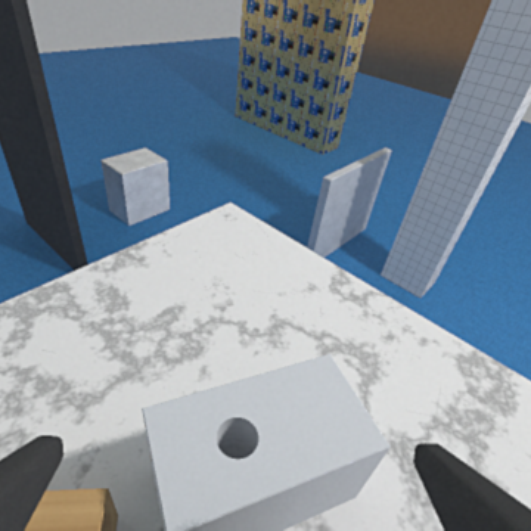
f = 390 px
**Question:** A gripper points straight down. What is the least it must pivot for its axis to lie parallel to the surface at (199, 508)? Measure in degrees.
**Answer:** 90 degrees.

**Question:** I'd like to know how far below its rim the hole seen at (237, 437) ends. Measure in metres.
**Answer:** 0.025 meters.

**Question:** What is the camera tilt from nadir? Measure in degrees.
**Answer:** 51 degrees.

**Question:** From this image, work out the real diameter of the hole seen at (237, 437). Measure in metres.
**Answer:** 0.017 meters.

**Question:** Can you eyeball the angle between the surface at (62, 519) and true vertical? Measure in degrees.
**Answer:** 90 degrees.

